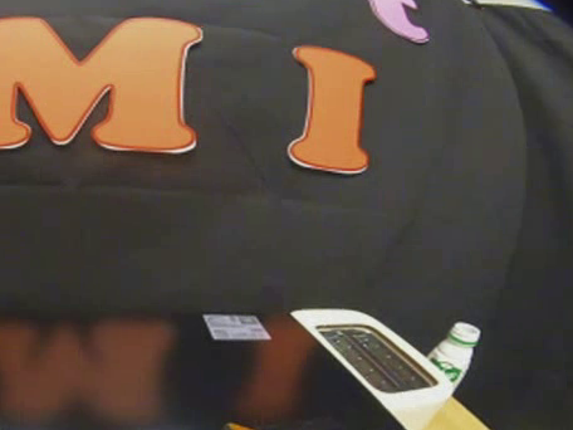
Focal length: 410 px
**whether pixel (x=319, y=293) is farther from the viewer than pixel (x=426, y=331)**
No.

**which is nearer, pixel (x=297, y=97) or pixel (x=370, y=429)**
pixel (x=370, y=429)

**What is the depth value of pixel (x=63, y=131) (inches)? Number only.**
20.5

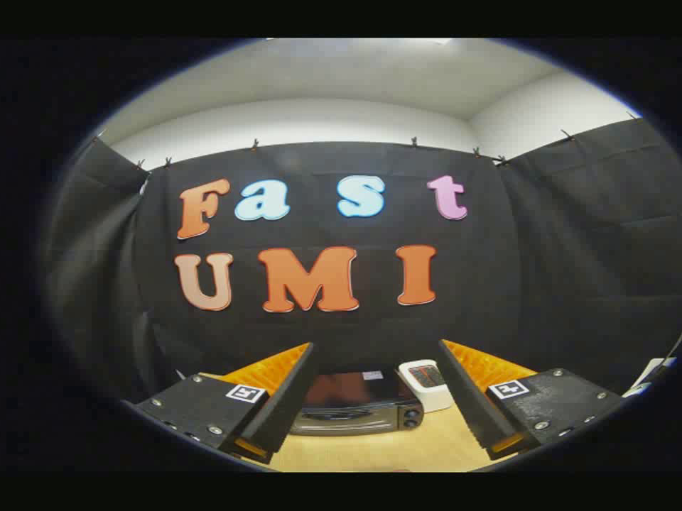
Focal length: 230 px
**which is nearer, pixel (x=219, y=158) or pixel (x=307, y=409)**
pixel (x=307, y=409)

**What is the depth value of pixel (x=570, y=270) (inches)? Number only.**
24.2

